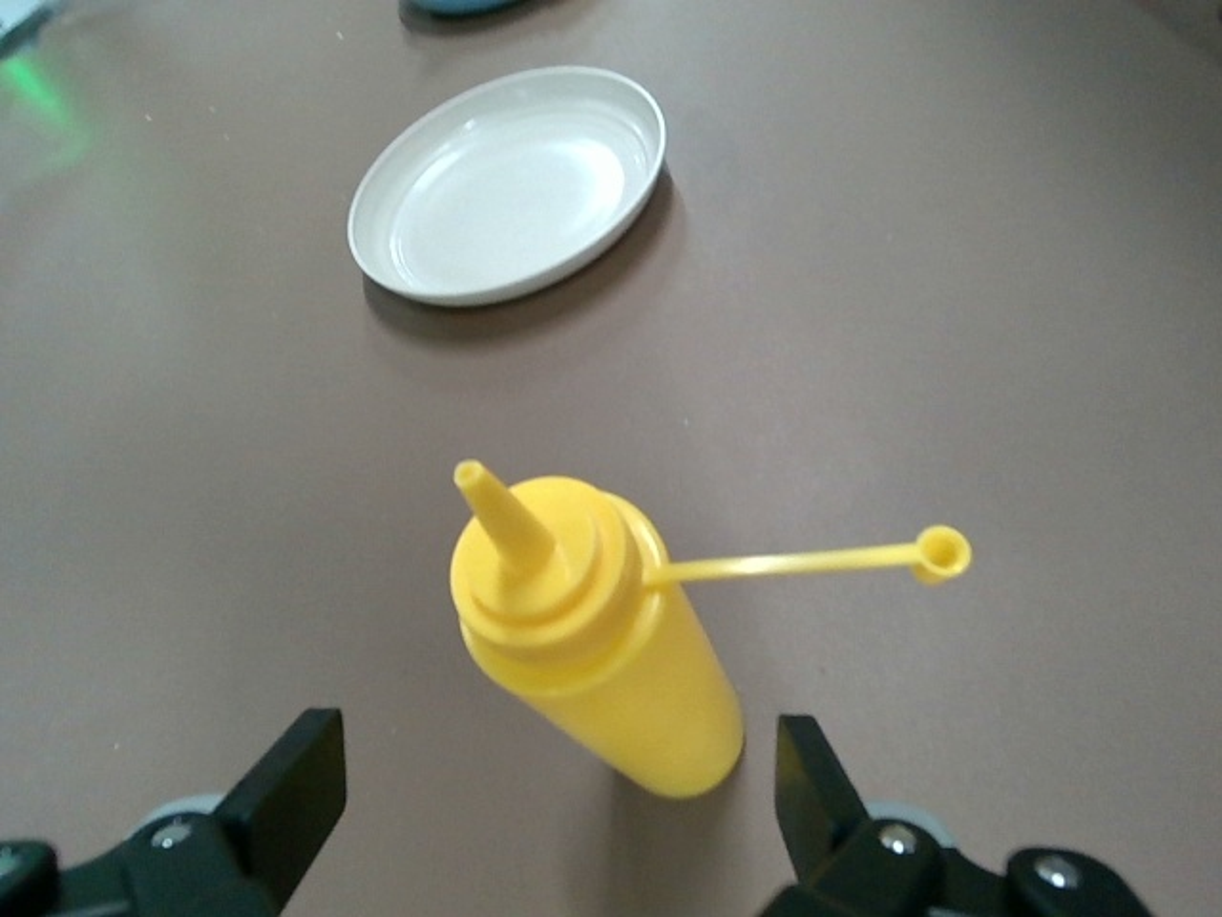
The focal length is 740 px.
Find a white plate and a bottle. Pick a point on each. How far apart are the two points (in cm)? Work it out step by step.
White plate: at (516, 182), depth ≈ 45.9 cm
Bottle: at (608, 654), depth ≈ 14.2 cm
Gap in the image plane ≈ 21.9 cm
Depth gap = 45.9 − 14.2 = 31.7 cm
Distance = √(gap in the image plane² + depth gap²) = √(21.9² + 31.7²) = 38.5 cm
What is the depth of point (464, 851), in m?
0.266
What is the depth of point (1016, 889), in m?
0.095
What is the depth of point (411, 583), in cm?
33.3
